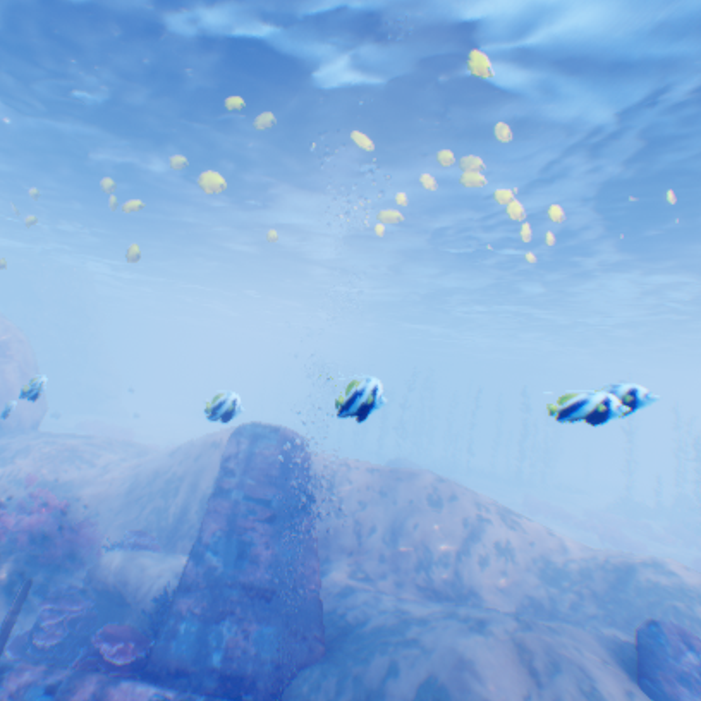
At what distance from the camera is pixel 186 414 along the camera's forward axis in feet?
197

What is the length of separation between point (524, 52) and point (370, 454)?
1612 inches

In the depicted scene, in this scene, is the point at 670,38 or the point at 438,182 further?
the point at 438,182

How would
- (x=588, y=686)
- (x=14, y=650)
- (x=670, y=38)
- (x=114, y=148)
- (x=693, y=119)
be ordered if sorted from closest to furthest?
1. (x=588, y=686)
2. (x=14, y=650)
3. (x=670, y=38)
4. (x=693, y=119)
5. (x=114, y=148)

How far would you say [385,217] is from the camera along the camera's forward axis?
53.3ft

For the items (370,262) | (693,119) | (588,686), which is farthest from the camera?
(370,262)

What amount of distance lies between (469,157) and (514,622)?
12455 mm

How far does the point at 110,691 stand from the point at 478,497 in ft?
29.3

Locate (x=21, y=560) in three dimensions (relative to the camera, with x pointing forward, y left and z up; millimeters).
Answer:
(12123, 7636, -4854)

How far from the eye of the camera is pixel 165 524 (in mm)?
13232

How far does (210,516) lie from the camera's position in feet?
33.9

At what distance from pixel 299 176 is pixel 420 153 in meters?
4.97

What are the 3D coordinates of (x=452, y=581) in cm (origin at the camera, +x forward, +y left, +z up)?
(1154, -190, -449)

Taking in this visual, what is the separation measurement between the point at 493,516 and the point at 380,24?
10.9 meters

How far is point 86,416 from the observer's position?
42.5 metres

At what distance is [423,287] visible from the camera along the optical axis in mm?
37993

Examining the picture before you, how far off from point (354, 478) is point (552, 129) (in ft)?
35.0

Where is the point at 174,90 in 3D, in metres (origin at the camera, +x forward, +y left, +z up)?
(14.74, 5.07, 7.49)

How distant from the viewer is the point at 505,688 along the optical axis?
726 cm

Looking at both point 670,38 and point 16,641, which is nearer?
point 16,641

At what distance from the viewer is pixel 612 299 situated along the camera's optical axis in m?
35.0

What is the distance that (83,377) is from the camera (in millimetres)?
44701
